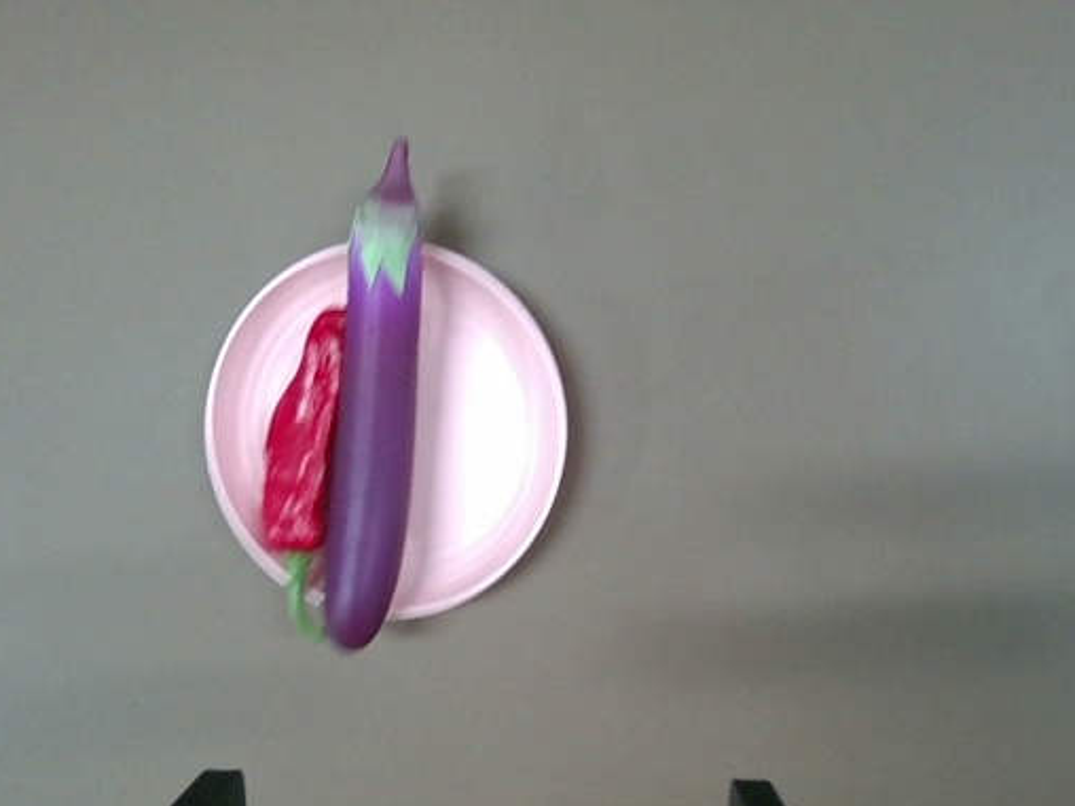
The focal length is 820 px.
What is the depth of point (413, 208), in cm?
38.9
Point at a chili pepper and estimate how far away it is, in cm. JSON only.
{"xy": [301, 438], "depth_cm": 42.1}
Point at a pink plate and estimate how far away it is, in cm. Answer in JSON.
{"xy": [494, 400], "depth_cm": 44.3}
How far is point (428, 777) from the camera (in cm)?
47.9
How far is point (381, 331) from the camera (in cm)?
39.0
